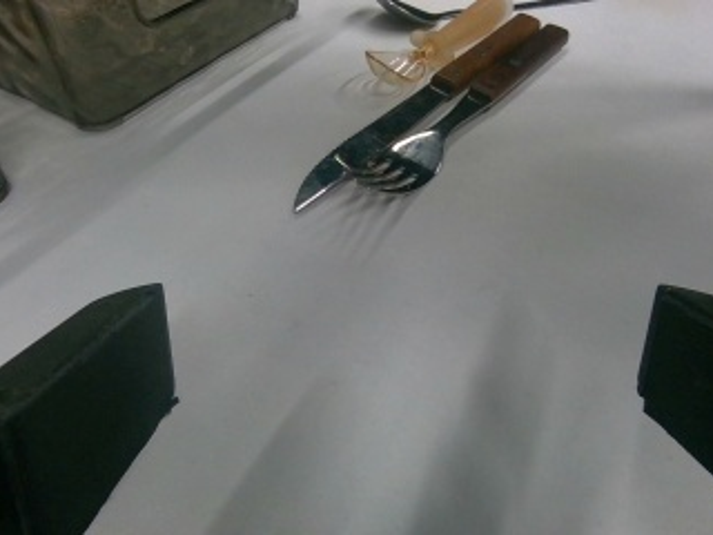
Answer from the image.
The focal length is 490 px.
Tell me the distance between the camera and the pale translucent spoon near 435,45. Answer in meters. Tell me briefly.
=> Close to 0.252 m.
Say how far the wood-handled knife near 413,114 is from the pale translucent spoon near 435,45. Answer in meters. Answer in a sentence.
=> The distance is about 0.059 m.
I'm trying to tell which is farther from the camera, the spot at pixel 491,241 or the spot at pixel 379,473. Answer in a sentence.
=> My answer is the spot at pixel 491,241.
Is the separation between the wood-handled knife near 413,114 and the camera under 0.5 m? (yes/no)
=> yes
